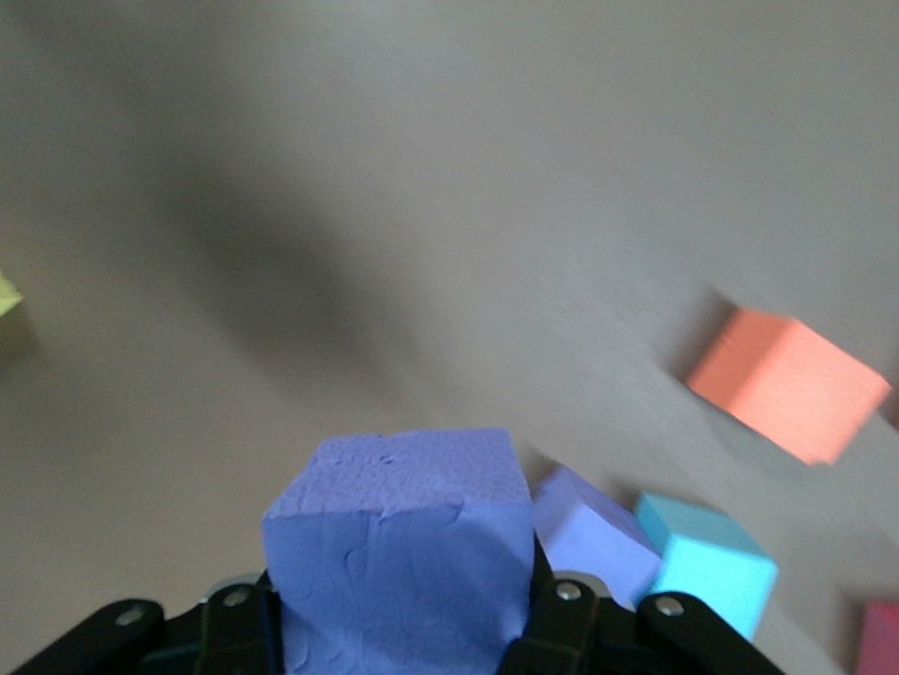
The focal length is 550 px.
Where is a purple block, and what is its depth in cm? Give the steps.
Pixel: (398, 542)
Opposite edges: (266, 551), (533, 551)
Size in the image = 533 - 266 = 267 px
Real size ~ 5.7 cm
Depth = focal length * real size / size in the image = 550 * 5.7 / 267 = 11.7 cm
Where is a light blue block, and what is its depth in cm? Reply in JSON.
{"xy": [712, 563], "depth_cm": 30.3}
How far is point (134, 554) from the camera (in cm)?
37.4
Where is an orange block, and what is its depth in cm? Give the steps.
Pixel: (769, 371)
Opposite edges: (759, 430), (820, 336)
Size in the image = sqrt((820 - 759)**2 + (430 - 336)**2) = 112 px
Real size ~ 5.8 cm
Depth = focal length * real size / size in the image = 550 * 5.8 / 112 = 28.5 cm
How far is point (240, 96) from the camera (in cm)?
32.8
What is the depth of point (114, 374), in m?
0.356
